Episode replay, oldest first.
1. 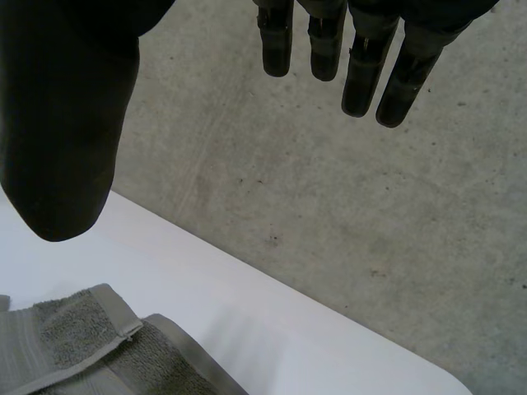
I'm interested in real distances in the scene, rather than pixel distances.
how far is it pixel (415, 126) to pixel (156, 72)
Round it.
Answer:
52 cm
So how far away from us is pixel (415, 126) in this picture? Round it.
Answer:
57 cm
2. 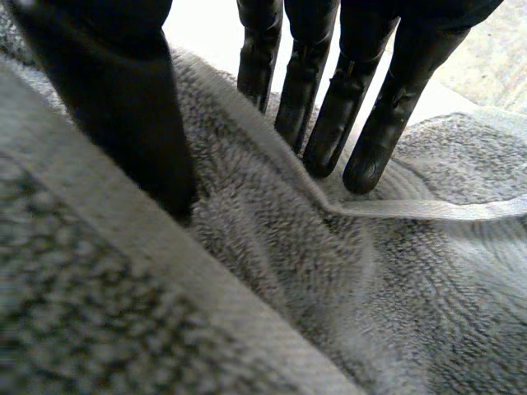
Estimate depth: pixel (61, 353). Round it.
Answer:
5 cm
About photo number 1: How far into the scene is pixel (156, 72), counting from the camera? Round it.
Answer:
67 cm
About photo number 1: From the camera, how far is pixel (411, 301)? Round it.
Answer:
62 cm
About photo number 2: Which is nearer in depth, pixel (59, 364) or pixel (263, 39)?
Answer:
pixel (59, 364)
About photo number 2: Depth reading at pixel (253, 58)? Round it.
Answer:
14 cm
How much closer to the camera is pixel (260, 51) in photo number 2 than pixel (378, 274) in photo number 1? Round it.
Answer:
48 cm
